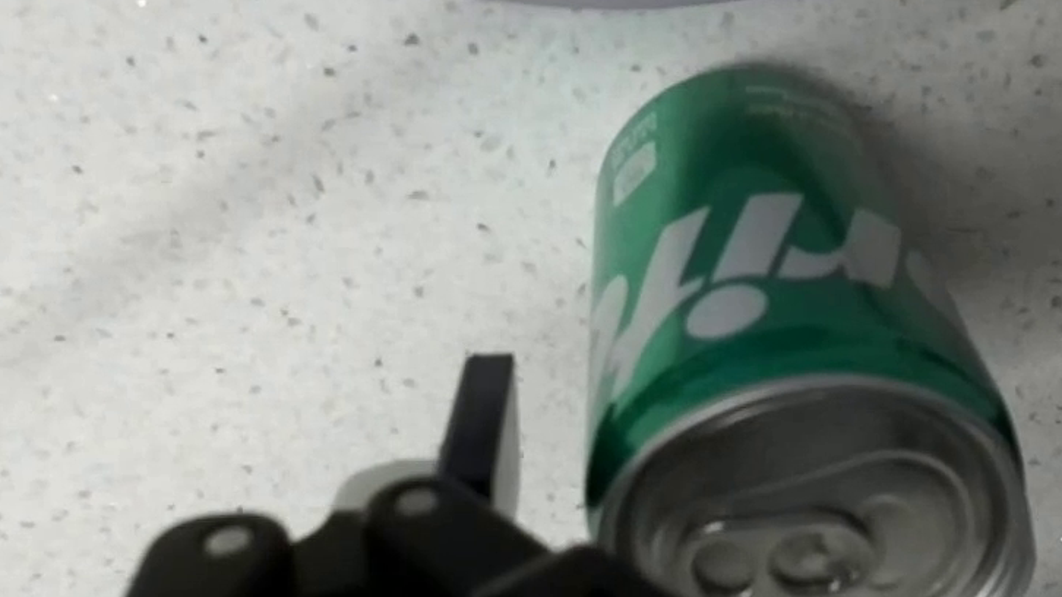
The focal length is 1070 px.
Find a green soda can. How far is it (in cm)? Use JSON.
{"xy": [805, 467], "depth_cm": 13.4}
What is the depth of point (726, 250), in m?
0.15
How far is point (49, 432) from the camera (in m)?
0.25
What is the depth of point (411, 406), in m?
0.25
